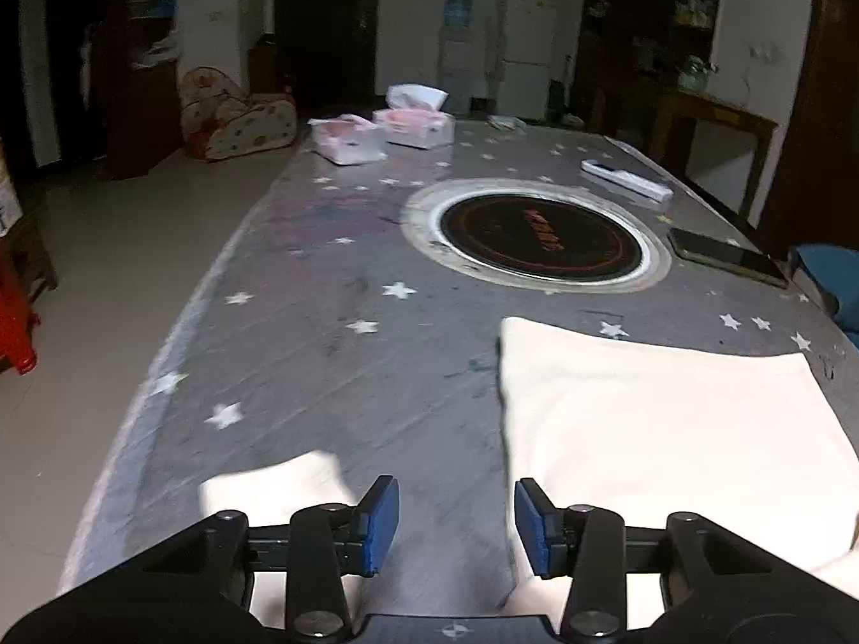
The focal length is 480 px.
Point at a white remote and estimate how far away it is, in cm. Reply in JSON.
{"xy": [650, 190], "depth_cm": 65.7}
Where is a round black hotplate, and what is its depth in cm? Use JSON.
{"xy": [523, 233], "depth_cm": 51.7}
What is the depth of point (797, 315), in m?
0.437
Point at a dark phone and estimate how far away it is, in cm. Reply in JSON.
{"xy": [689, 245], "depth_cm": 51.5}
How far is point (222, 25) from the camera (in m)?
2.723
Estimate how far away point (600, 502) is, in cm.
24.0
